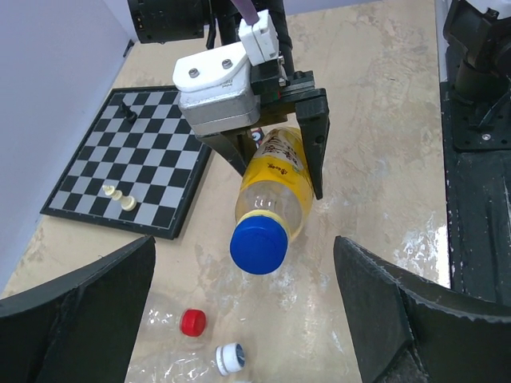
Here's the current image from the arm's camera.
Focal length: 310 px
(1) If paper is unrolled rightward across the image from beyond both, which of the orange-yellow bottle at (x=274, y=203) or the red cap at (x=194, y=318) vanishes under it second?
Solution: The orange-yellow bottle.
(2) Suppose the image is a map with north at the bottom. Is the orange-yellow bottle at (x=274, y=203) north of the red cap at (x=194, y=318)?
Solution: No.
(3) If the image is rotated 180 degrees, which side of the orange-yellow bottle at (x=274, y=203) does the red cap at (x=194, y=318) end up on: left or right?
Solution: Right.
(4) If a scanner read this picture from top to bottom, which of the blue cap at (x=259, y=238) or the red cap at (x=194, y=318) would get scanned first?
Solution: The blue cap.
